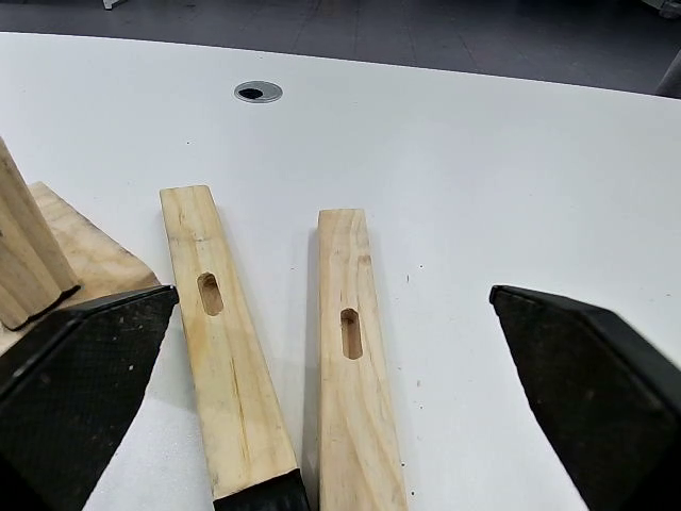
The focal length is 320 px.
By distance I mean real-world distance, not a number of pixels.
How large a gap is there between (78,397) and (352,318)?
0.141 meters

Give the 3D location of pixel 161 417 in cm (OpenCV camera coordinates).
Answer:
(-9.2, 7.4, 17.1)

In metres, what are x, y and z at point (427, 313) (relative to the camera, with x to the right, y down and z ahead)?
(0.062, 0.025, 0.220)

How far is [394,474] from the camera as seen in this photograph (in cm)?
14.3

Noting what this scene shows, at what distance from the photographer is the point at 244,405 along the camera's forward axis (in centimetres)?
15.5

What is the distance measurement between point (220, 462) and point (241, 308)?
7.9 centimetres

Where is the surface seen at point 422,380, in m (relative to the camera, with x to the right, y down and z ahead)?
(0.051, 0.061, 0.191)

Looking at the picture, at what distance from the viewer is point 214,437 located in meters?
0.147

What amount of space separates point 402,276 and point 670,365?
0.603ft

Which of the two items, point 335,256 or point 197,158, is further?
point 197,158

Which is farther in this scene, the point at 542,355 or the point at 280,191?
the point at 280,191

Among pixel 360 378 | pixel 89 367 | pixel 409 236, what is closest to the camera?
pixel 89 367

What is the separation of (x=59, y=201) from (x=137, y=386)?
233 mm

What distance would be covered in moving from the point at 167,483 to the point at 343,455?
0.281ft

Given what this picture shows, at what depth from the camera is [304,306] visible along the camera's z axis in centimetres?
21.7

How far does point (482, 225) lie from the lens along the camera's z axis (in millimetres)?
276

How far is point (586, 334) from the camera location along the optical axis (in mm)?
62

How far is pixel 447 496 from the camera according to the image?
0.157 meters

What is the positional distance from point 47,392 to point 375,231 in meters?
0.229

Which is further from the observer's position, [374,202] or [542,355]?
[374,202]

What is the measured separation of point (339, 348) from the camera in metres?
0.173

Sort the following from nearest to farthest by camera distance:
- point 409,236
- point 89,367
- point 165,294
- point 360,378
point 89,367
point 165,294
point 360,378
point 409,236

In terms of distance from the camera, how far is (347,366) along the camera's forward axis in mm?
168
